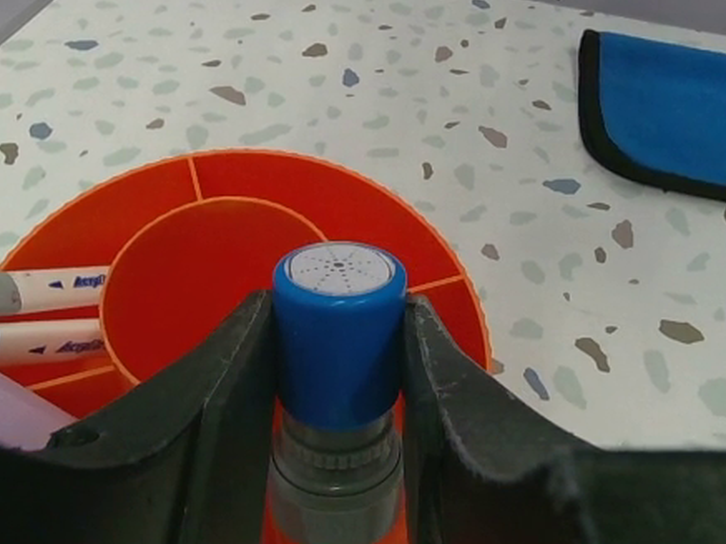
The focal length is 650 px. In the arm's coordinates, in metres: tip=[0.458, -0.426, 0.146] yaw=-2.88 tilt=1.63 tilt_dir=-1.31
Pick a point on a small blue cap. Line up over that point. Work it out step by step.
Small blue cap: at (338, 291)
Where the gripper would land: (340, 308)
Offset right in the image: about 0.000 m
Offset up in the image: about -0.012 m, ignoring height (the point only appears above the landing spot because of the viewpoint)
Image right, in the arm's axes = (cos(yaw), sin(yaw)) = (cos(-2.88), sin(-2.88)) = (-0.966, -0.259)
Image up, in the arm's axes = (-sin(yaw), cos(yaw)) = (0.259, -0.966)
Move = offset right * image right + offset up * image up = 0.000 * (-0.966, -0.259) + (-0.012) * (0.259, -0.966) = (-0.003, 0.012) m
New position = tip + move = (0.458, -0.426) + (-0.003, 0.012) = (0.455, -0.414) m
Length of the move = sqrt((-0.003)^2 + 0.012^2) = 0.012 m
Already lined up (within 0.02 m)? 0.012 < 0.02, so yes
